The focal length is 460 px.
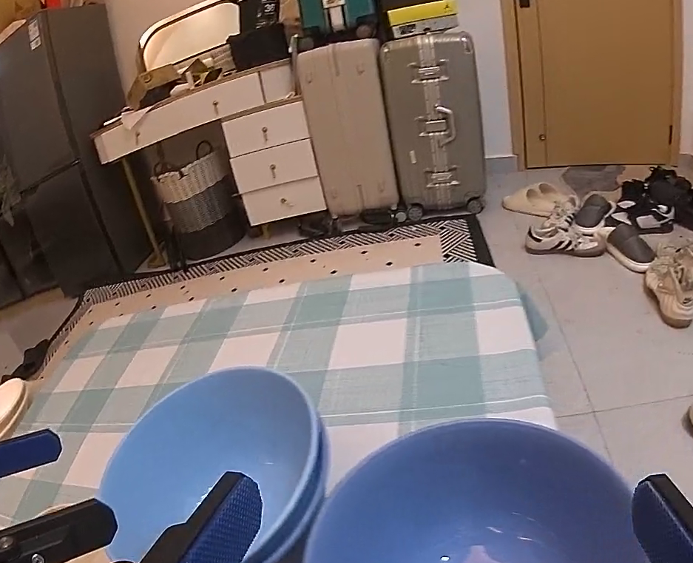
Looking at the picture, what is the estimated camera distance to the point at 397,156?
1.908 meters

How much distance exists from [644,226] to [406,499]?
1687 mm

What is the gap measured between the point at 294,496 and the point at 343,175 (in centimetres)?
184.4

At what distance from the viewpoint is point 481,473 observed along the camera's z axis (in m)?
0.265

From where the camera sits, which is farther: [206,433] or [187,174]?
[187,174]

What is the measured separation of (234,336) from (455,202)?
5.098 feet

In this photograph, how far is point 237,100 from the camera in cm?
184.4

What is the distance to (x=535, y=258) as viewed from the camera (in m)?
1.543

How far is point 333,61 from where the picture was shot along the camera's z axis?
171.6cm

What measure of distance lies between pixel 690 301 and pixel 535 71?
5.210 ft

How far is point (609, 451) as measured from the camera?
799 mm

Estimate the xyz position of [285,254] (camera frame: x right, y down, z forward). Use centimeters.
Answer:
(-28.1, -12.7, 205.6)

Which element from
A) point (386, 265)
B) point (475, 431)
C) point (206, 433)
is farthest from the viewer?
point (386, 265)

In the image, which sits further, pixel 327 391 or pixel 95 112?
pixel 95 112

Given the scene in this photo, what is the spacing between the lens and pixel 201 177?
6.876 ft

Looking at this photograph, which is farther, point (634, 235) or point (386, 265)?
point (386, 265)

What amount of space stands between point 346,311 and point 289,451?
0.915 ft

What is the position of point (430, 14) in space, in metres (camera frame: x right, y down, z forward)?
(0.285, -1.147, 1.671)

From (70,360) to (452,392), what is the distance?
2.195ft

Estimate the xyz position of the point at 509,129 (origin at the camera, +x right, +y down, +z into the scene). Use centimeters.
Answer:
(83.4, -85.3, 226.1)

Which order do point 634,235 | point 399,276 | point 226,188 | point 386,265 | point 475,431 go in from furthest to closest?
point 226,188 → point 386,265 → point 634,235 → point 399,276 → point 475,431

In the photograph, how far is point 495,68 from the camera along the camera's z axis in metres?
2.101

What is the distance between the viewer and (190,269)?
221.4 cm
